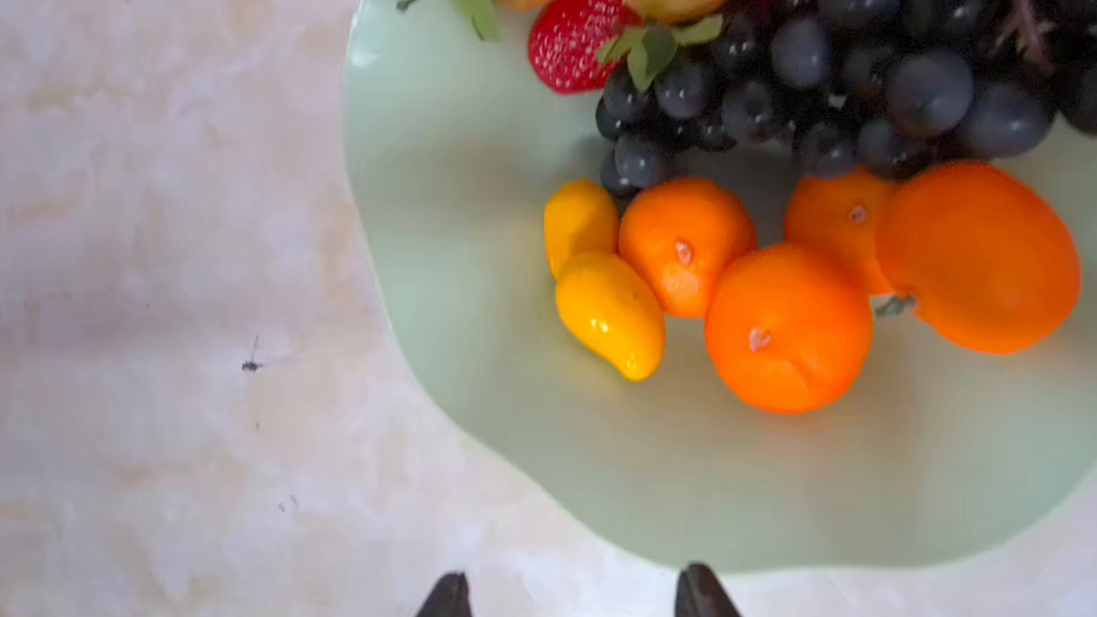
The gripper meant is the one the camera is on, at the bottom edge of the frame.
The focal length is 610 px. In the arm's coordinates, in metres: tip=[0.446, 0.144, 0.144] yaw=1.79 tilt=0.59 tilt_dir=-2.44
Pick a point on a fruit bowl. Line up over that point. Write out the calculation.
Fruit bowl: at (902, 478)
Where the gripper would land: (652, 461)
Offset right in the picture ≈ 0.063 m
Offset up in the picture ≈ 0.000 m
Picture right, in the arm's axes = (cos(yaw), sin(yaw)) = (cos(1.79), sin(1.79)) = (-0.217, 0.976)
Picture up, in the arm's axes = (-sin(yaw), cos(yaw)) = (-0.976, -0.217)
Move = offset right × picture right + offset up × picture up = 0.063 × (-0.217, 0.976) + 0.000 × (-0.976, -0.217) = (-0.014, 0.061) m
Target = tip + move = (0.446, 0.144) + (-0.014, 0.061) = (0.432, 0.205) m
Distance to move = √((-0.014)² + 0.061²) = 0.063 m
Already lined up (within 0.02 m)? 0.063 ≥ 0.02, so no
